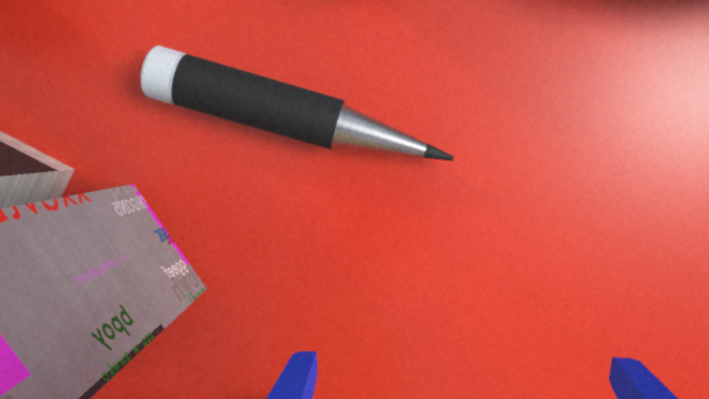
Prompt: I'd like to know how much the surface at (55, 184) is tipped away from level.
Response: 90 degrees

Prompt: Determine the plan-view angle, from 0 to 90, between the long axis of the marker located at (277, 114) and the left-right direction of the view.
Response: 16 degrees

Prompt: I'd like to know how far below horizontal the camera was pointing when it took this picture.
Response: 84 degrees

